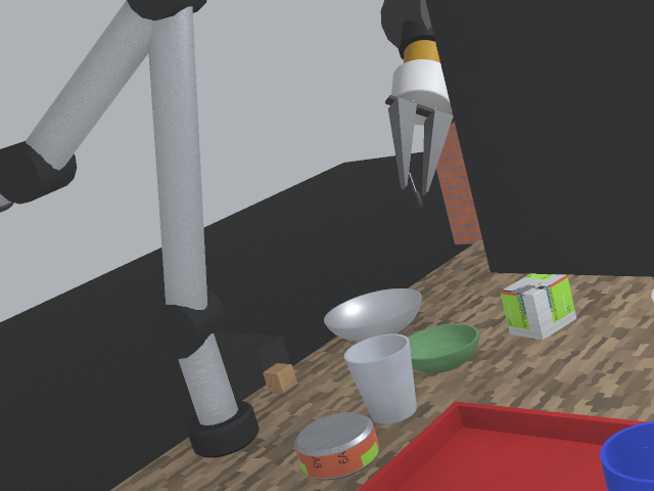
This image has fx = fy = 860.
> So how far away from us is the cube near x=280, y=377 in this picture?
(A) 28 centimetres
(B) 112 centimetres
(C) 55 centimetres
(B) 112 centimetres
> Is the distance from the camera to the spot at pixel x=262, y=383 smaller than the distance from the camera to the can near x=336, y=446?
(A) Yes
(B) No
(B) No
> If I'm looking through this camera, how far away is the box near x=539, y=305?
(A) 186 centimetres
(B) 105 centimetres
(B) 105 centimetres
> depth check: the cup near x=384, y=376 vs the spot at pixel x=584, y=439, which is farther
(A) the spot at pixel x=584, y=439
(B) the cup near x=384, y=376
(B) the cup near x=384, y=376
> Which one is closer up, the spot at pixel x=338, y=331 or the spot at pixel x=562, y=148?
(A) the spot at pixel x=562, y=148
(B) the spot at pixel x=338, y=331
(A) the spot at pixel x=562, y=148
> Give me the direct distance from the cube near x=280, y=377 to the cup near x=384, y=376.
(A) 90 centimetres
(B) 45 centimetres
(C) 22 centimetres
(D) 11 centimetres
(C) 22 centimetres
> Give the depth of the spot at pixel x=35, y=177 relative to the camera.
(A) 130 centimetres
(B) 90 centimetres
(B) 90 centimetres
